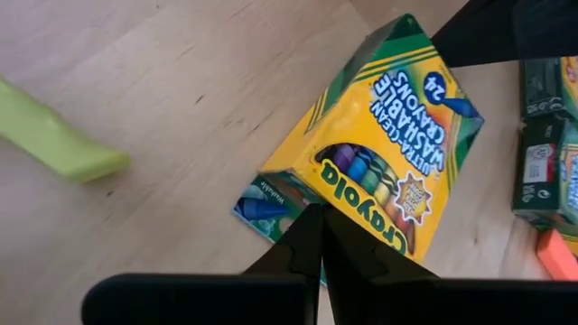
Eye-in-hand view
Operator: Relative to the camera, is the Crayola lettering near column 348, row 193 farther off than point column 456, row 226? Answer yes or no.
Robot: No.
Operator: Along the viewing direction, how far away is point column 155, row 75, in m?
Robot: 0.108 metres.
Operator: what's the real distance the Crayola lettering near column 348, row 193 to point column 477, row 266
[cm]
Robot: 13.2 centimetres.
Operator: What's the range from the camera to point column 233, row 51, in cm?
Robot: 12.5 centimetres.
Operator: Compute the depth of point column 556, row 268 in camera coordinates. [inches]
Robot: 8.4 inches.
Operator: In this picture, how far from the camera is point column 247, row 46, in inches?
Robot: 5.1 inches.
